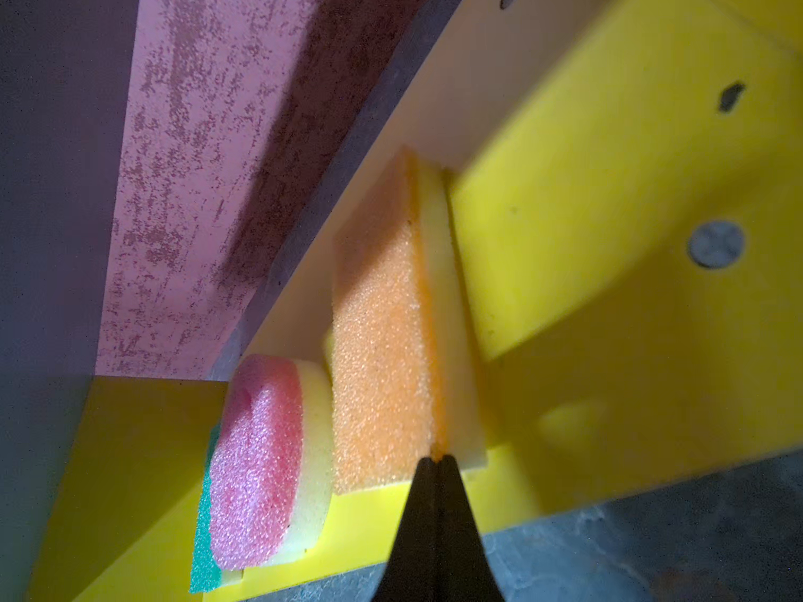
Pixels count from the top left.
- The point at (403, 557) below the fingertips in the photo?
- Yes.
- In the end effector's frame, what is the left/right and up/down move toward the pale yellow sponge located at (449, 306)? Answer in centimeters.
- It's 0.9 cm to the right and 2.1 cm up.
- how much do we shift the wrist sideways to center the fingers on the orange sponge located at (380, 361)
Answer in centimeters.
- 1.7 cm to the left.
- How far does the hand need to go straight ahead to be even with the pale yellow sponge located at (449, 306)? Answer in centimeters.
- 4.7 cm along the approach axis.
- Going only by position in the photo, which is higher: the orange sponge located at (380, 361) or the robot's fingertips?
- The orange sponge located at (380, 361) is higher in the photo.
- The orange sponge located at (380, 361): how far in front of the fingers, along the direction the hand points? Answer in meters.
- Approximately 0.043 m.
